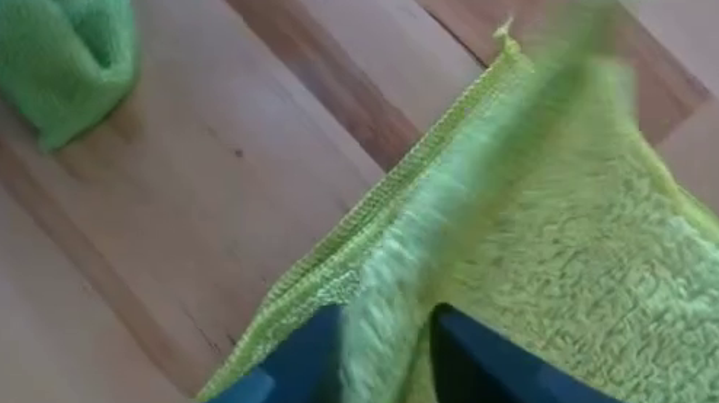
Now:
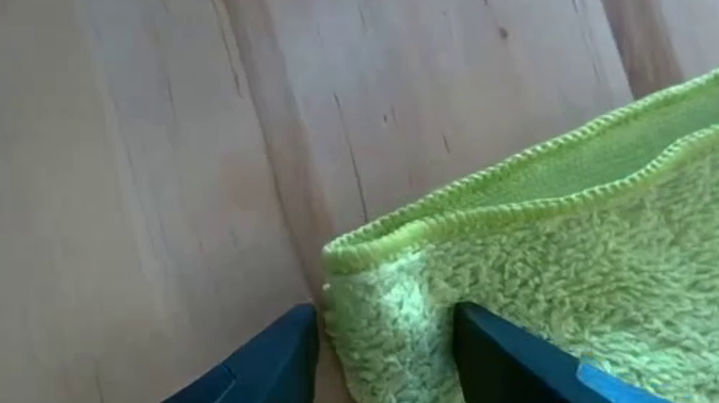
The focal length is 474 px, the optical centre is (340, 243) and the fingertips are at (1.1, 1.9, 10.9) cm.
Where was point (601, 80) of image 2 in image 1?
[346, 159]
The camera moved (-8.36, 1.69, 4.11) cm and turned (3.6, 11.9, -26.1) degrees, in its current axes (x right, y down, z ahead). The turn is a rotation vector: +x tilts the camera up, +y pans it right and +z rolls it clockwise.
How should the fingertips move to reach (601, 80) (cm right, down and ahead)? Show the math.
Same point in image 1: (346, 159)
Lens distortion: small
With the camera's turn undone = (346, 159) rotated by (-3.6, -11.9, 26.1) degrees = (280, 177)
Parallax in x = 280 − 601 = -321 px
Pixels from centre = 280 − 340 = -60 px
Depth = (focal length × move right − pixels from centre × move ahead) / parallax = (474 × (-8.36) − (-60) × 4.11) / (-321) = (-3962.64 − (-246.6)) / (-321) = -3716.04 / (-321) = 11.6 cm
Right of the camera = (x − centre x) × depth / focal length = (601 − 340) × 11.6 / 474 = 6.4 cm
Down from the camera = (y − centre y) × depth / focal length = (80 − 243) × 11.6 / 474 = -4.0 cm
From the fingertips = (right, down, depth) − fingertips = (6.4, -4.0, 11.6) − (1.1, 1.9, 10.9) = (5.3, -5.9, 0.7) cm
Between the fingers? no
